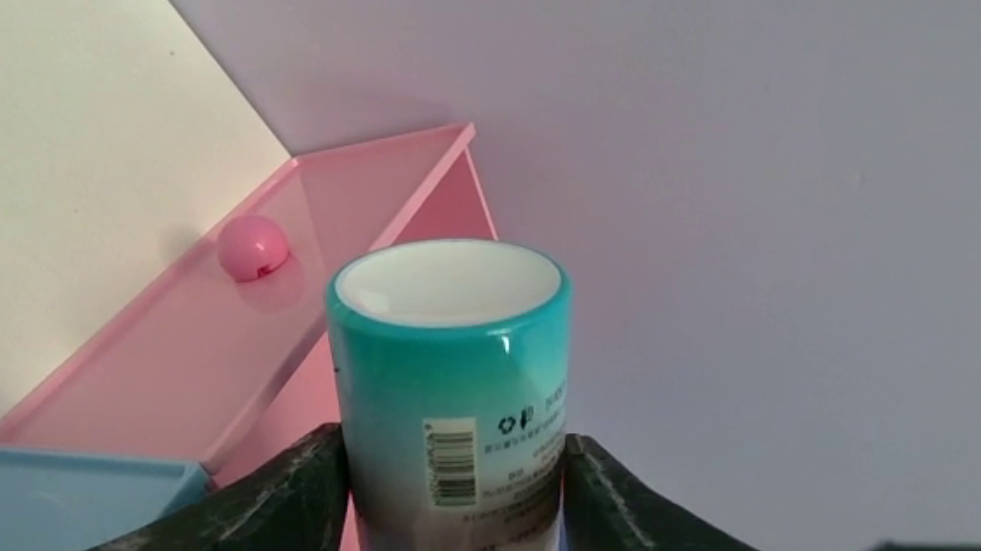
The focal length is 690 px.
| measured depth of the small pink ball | 18.1 cm |
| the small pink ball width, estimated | 1.9 cm |
